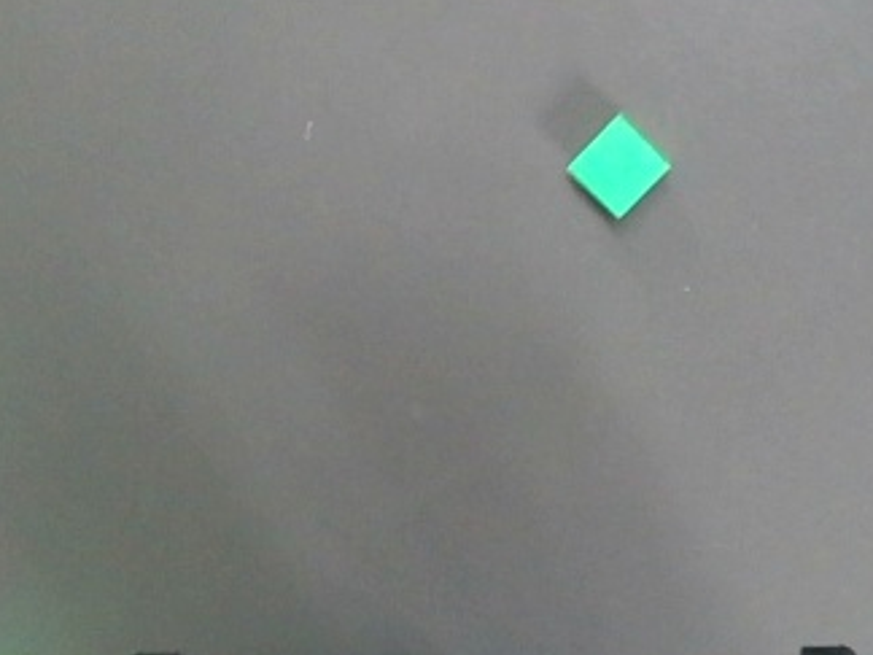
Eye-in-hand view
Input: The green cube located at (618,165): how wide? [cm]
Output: Roughly 3.8 cm.
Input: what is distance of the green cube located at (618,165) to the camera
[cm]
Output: Roughly 52.6 cm.
